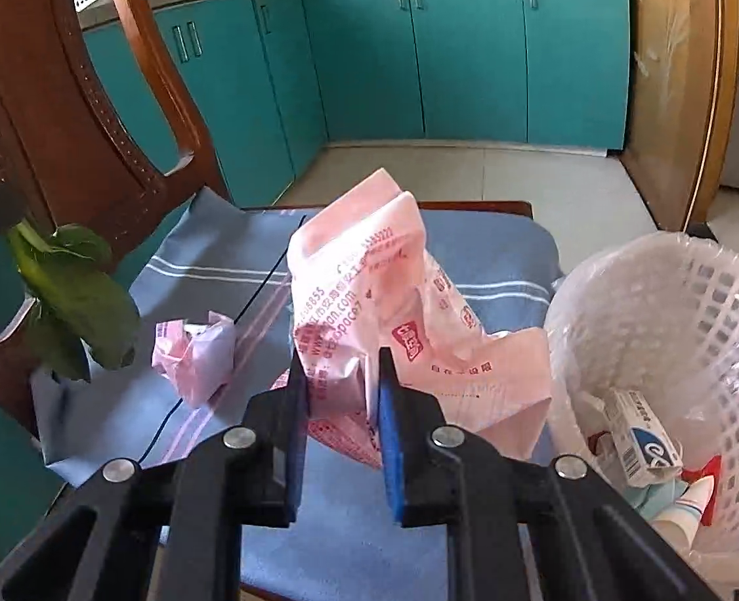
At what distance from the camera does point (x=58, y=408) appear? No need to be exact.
11 in from the camera.
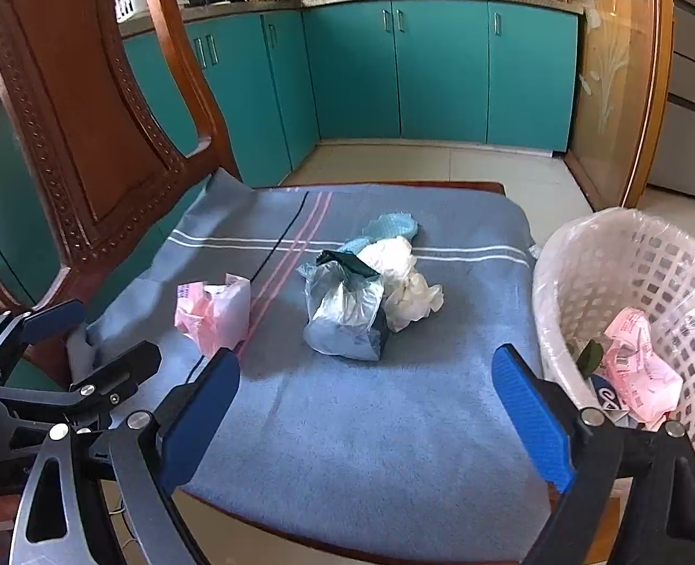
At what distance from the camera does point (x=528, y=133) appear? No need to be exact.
51 in from the camera.
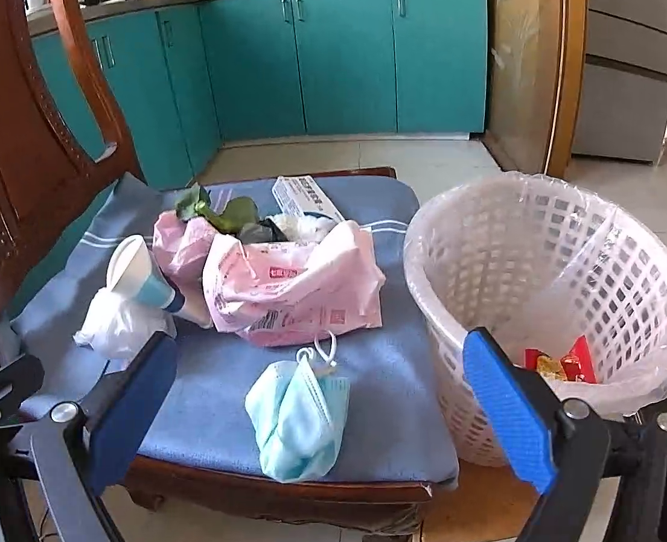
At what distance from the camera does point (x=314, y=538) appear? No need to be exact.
20 in from the camera.
